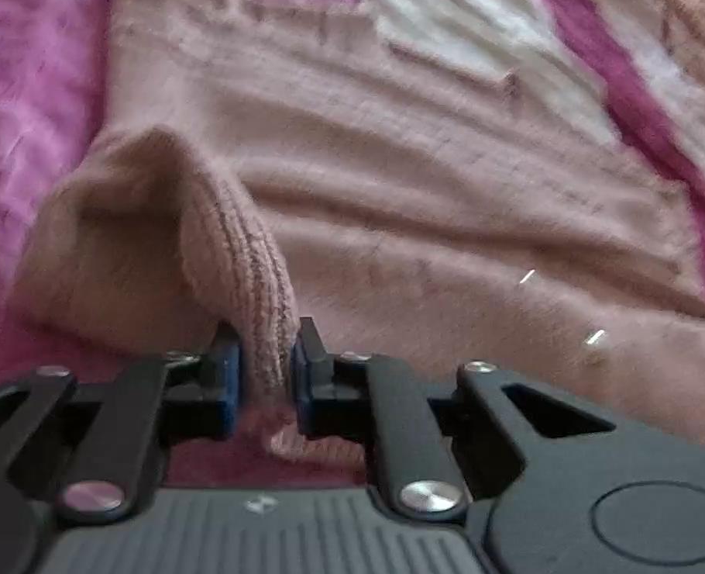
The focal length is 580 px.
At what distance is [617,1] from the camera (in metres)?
0.935

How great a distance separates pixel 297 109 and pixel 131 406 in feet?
0.821

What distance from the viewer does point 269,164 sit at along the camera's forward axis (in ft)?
0.913

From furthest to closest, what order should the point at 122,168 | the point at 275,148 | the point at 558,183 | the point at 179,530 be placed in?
the point at 558,183
the point at 275,148
the point at 122,168
the point at 179,530

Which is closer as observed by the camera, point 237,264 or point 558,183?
point 237,264

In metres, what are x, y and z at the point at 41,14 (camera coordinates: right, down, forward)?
(-0.173, -0.150, 0.262)

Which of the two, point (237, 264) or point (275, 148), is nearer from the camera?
point (237, 264)

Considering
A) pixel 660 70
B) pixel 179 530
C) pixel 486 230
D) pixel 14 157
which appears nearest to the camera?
pixel 179 530

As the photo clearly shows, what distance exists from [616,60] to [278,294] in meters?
0.780

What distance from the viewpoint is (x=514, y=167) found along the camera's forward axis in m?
0.371

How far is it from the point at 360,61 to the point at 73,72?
7.89 inches

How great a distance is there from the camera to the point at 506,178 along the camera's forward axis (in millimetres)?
357

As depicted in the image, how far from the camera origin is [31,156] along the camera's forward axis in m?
0.210

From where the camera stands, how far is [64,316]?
0.571 feet

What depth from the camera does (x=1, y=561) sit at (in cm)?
4.7

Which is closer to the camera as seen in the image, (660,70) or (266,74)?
(266,74)

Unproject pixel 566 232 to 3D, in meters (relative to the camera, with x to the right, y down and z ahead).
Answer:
(0.138, -0.031, 0.352)

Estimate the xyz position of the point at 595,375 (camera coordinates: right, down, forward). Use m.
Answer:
(0.108, 0.042, 0.239)

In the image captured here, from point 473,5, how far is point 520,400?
0.578 m

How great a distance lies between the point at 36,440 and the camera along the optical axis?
0.071 m

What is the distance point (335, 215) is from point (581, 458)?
223mm

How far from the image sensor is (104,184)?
0.175m

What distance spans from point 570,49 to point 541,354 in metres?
0.558
